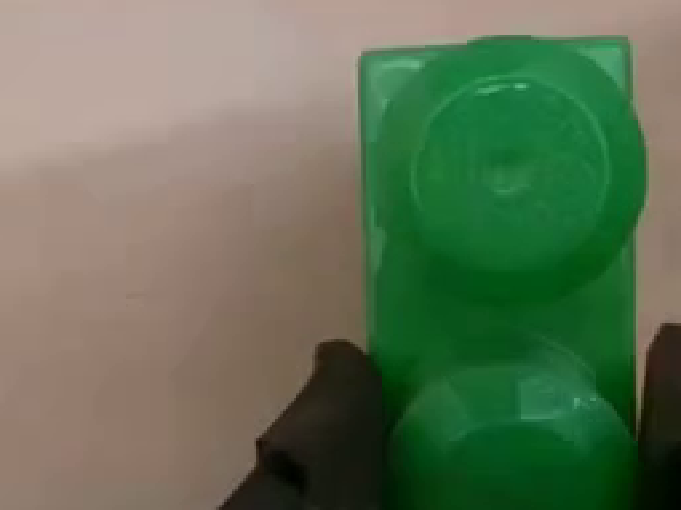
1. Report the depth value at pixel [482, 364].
0.097 m
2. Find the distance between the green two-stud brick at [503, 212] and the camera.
0.086 m
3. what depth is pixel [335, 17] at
0.157 m
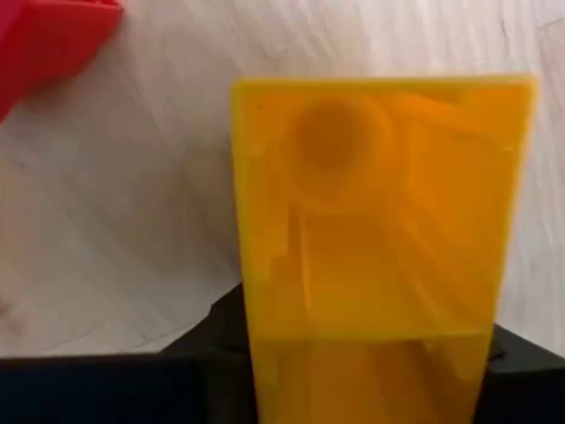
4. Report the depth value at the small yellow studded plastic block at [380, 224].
0.060 m
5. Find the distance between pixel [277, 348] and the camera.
0.062 m
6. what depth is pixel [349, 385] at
0.064 m
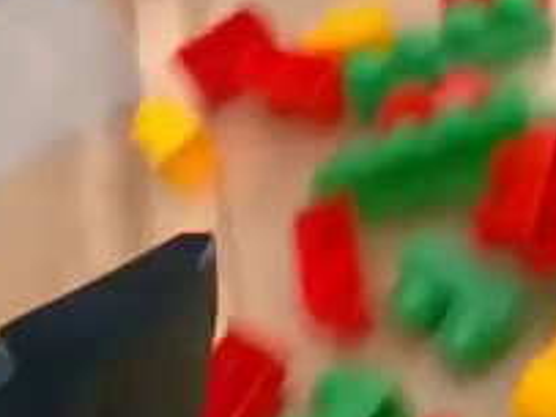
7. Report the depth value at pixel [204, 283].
0.099 m
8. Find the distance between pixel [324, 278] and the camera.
0.428 m
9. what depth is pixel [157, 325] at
0.084 m
